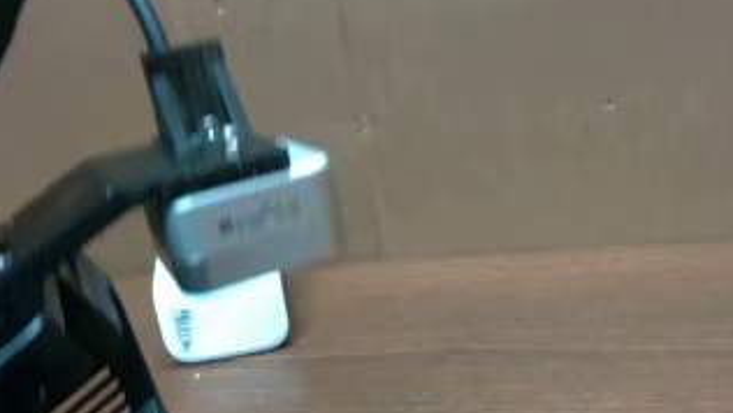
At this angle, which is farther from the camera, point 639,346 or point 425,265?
point 425,265

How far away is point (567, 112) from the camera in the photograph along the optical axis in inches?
23.07

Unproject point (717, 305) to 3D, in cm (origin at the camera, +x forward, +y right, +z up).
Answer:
(49.7, 23.9, -6.7)

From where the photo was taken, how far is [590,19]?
22.05 inches

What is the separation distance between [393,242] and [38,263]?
502 millimetres

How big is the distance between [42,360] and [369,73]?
19.45 inches

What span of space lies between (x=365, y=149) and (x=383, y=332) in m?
0.171

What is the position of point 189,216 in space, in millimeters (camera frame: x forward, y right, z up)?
(169, -39, -3)

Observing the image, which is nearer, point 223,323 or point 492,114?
point 223,323

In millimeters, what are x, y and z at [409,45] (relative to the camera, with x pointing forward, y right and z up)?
(597, 34, 123)

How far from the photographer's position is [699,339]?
0.460 meters

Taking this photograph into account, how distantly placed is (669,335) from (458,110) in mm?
241

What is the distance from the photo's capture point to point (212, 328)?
525 millimetres

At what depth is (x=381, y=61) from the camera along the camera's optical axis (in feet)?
1.990

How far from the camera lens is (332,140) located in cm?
63.8

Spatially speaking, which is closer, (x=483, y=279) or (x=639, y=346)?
(x=639, y=346)

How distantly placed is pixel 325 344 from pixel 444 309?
0.092m

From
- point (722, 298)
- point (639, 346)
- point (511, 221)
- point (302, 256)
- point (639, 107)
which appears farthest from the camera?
point (511, 221)

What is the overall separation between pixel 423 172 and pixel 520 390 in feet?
0.784

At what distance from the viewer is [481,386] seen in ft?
1.480

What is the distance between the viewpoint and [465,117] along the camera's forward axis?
1.988 ft

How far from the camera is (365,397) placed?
1.502 ft

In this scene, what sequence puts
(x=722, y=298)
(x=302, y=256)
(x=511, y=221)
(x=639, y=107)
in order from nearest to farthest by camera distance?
1. (x=302, y=256)
2. (x=722, y=298)
3. (x=639, y=107)
4. (x=511, y=221)
